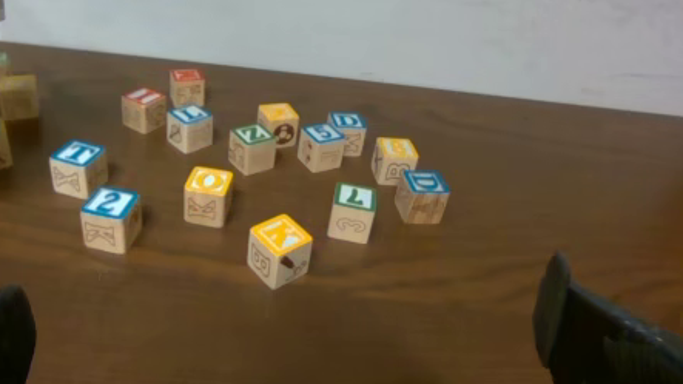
The big red-framed cube at x=142, y=104 has a depth from the camera of 447 millimetres.
Side to side, the width of the big red-framed cube at x=142, y=104 is about 39 millimetres.
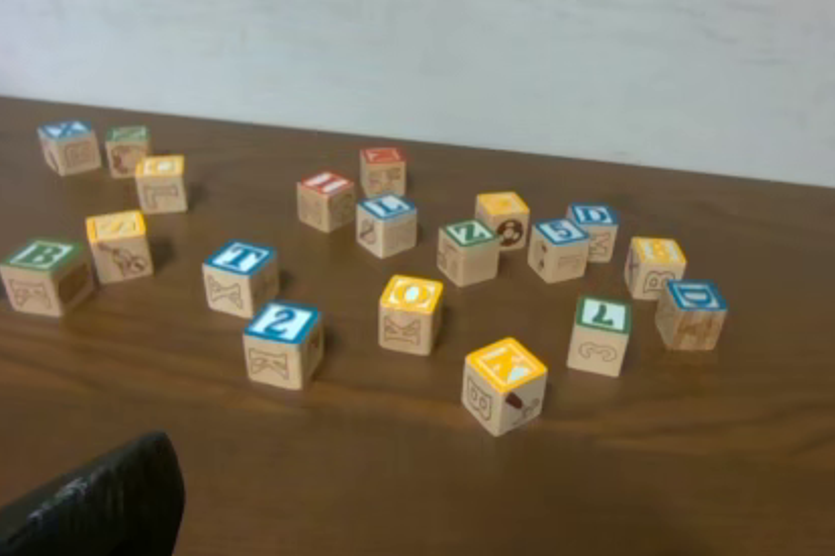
The big red-framed cube at x=324, y=193 has a depth from the camera of 447 millimetres.
Side to side, the width of the yellow-topped cube at x=504, y=375 is about 44 millimetres.
